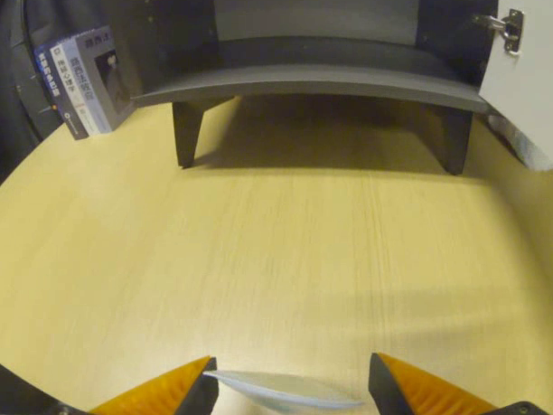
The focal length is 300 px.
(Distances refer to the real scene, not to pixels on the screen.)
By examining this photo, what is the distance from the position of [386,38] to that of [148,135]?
0.451 m

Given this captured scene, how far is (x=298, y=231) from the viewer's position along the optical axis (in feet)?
0.867

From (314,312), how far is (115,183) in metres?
0.320

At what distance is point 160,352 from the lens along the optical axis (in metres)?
0.198

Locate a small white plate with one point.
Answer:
(284, 391)

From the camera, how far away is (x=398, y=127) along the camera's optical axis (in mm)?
380

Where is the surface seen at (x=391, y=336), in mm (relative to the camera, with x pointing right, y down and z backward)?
(84, 106, -185)

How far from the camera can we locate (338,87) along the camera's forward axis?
242mm

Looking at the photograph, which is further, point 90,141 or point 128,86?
point 90,141

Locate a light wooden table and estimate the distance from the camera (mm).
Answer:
[289,257], 246 mm

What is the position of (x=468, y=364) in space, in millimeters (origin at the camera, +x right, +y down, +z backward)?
(143, 129, -156)

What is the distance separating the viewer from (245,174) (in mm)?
329

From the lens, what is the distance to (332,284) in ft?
0.731

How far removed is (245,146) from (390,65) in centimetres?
21.1

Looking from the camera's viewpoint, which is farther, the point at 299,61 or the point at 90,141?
the point at 90,141

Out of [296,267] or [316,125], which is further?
[316,125]

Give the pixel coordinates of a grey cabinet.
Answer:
[307, 14]

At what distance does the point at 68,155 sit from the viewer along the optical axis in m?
0.462

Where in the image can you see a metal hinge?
(506, 28)

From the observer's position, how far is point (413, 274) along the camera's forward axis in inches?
8.61

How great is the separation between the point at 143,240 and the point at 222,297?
119 millimetres
